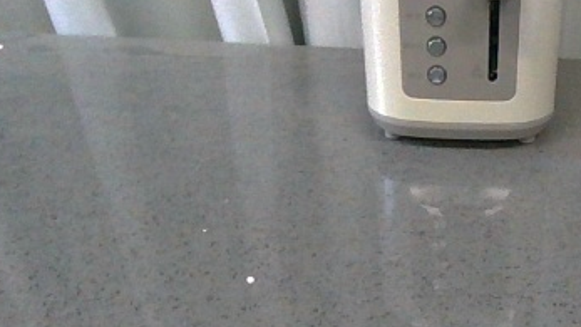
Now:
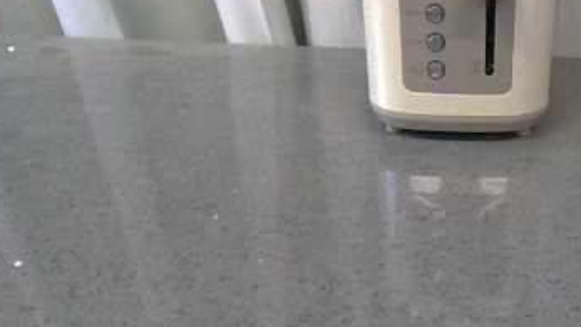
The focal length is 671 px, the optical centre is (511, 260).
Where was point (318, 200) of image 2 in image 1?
[313, 212]
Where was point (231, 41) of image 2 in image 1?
[227, 40]
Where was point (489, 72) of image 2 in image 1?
[492, 78]
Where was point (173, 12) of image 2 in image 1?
[167, 10]
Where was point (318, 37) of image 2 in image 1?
[316, 37]
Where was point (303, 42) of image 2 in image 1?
[301, 42]
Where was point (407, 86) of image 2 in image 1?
[407, 92]
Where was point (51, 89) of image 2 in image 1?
[38, 90]
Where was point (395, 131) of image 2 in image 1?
[394, 138]
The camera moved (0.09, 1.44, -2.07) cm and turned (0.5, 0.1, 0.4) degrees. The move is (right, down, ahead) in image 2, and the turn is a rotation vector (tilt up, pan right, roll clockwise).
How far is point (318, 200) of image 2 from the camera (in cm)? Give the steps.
Same point in image 1: (313, 212)
Lens distortion: small
Without the rotation = (313, 212) rotated by (-0.5, -0.1, -0.4) degrees = (312, 219)
Shift in y = 219 - 200 = 19 px
Pixels from centre = 219 - 260 = -41 px
Depth = (focal length * move down - pixels from centre * move ahead) / shift = (671 * 1.44 - (-41) * (-2.07)) / 19 = (966.24 - 84.87) / 19 = 881.37 / 19 = 46.4 cm
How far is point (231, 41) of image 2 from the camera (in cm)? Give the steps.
Same point in image 1: (227, 40)
Lens distortion: small
Without the rotation = (227, 40) rotated by (-0.5, -0.1, -0.4) degrees = (225, 48)
Shift in y = 48 - 41 = 7 px, too small to triangulate
Depth by eye ≈ 77.5 cm
